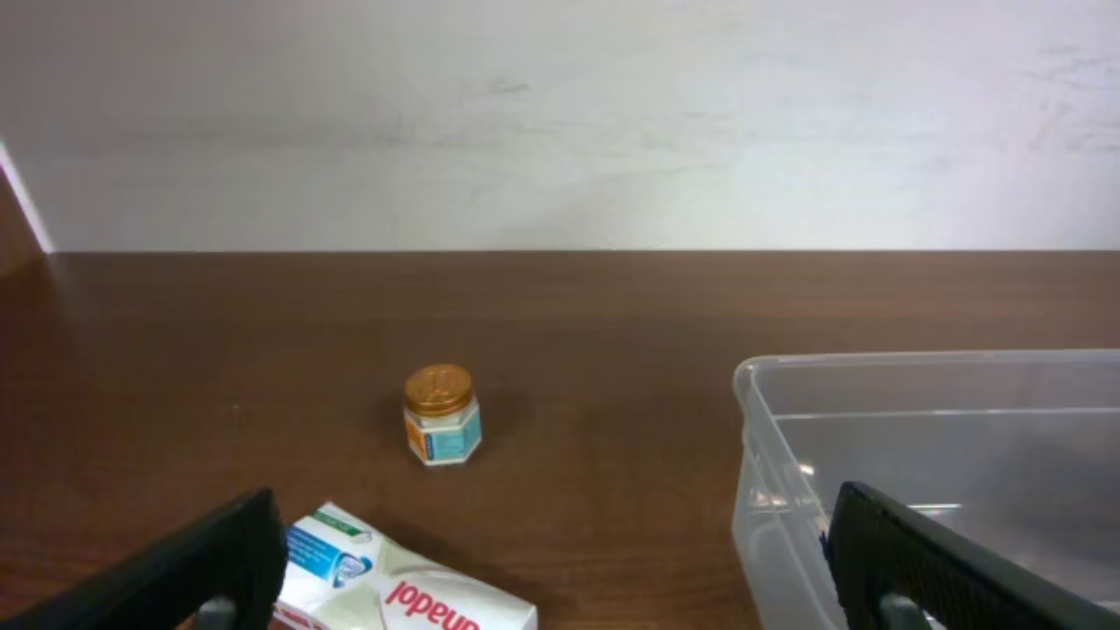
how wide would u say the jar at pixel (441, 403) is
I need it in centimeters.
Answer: around 4.2 cm
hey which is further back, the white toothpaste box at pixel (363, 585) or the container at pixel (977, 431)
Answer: the container
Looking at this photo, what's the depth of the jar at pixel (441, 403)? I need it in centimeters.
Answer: around 32.4 cm
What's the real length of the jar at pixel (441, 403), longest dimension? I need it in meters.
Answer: around 0.059 m
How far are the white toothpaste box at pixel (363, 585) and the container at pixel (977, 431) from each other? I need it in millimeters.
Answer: around 305 mm
